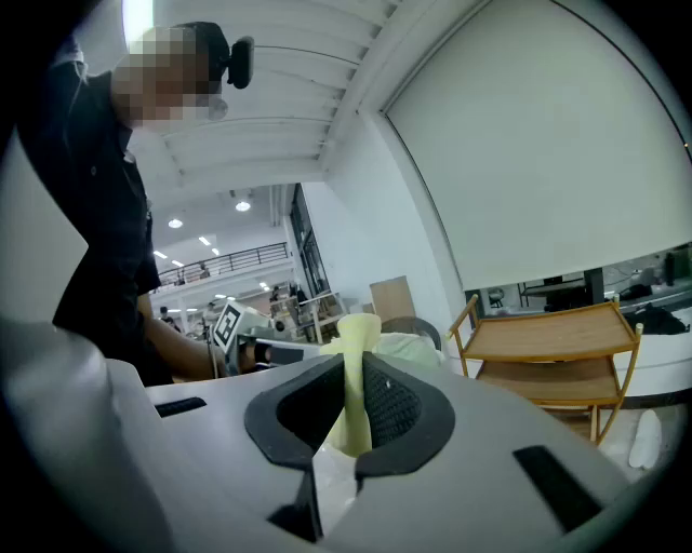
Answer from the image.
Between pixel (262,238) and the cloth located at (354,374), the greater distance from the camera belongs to pixel (262,238).
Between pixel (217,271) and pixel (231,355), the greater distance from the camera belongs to pixel (217,271).
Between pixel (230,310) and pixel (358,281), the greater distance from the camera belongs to pixel (358,281).
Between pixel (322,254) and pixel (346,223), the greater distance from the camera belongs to pixel (322,254).
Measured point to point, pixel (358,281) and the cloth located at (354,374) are 203 cm apart.
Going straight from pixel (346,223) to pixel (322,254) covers 128 cm.
